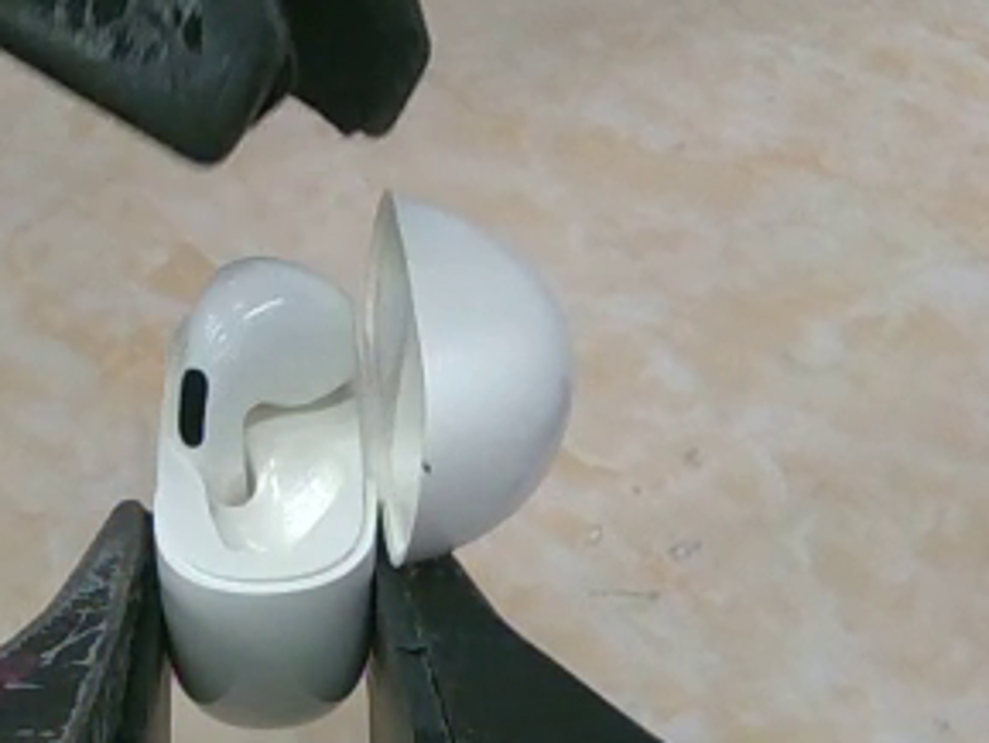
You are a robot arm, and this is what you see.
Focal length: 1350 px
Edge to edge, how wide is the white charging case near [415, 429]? I'd estimate 4.7 cm.
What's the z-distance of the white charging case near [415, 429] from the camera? Roughly 11.4 cm from the viewpoint.
